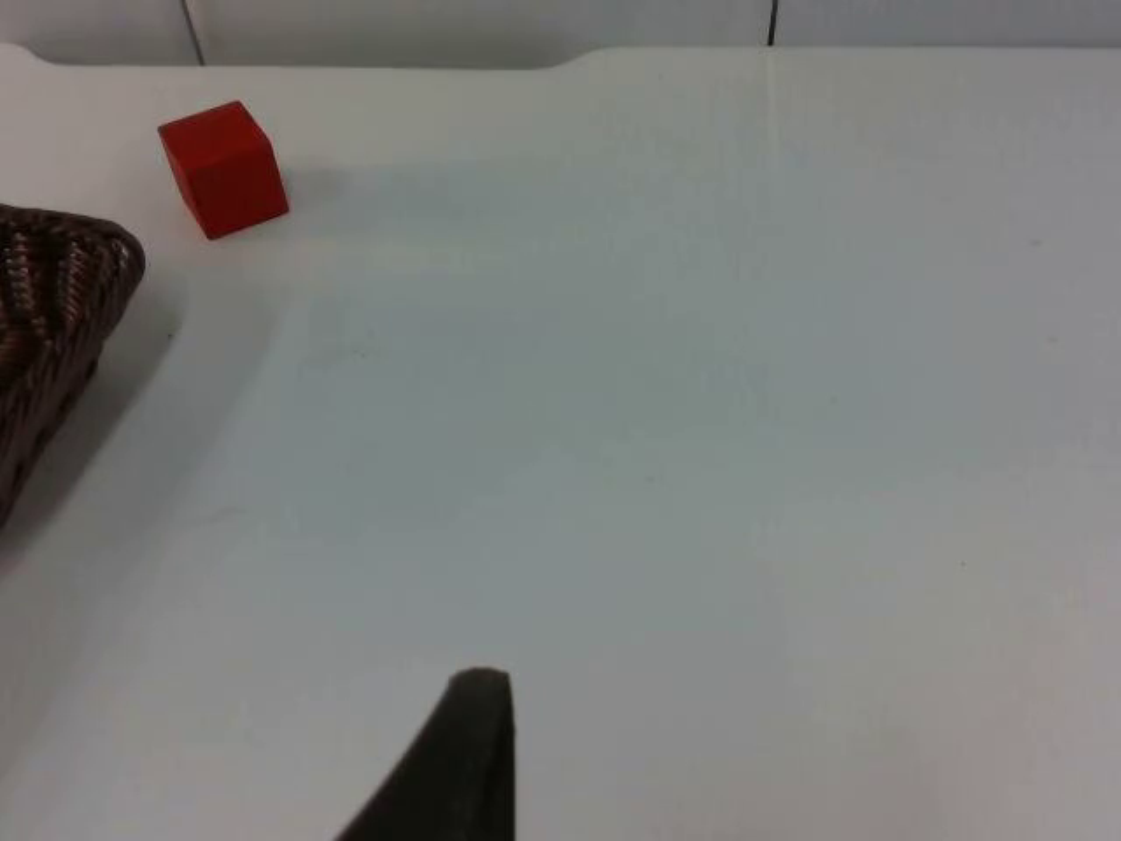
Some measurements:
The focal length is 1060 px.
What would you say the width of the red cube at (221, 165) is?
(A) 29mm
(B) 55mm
B
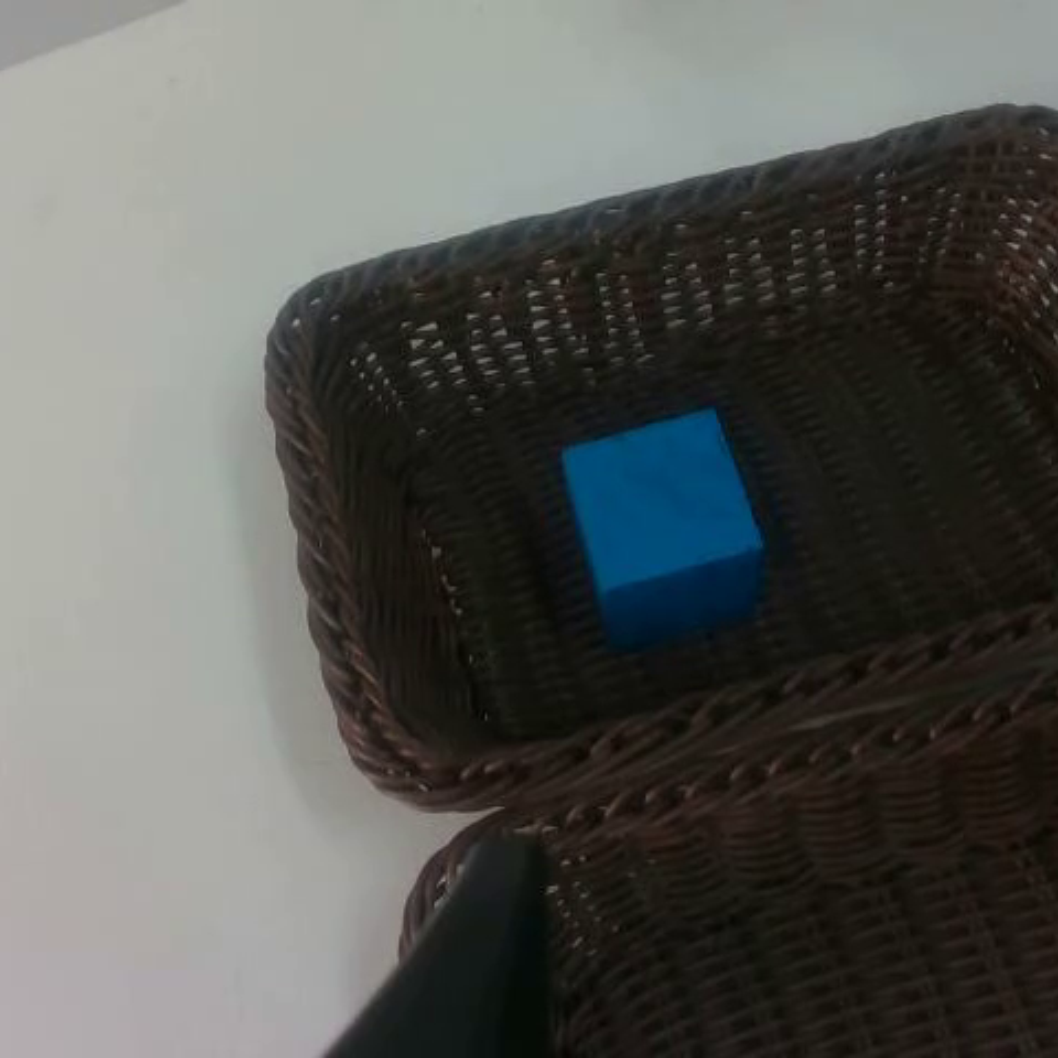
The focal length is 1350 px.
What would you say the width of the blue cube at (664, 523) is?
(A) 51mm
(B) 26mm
A
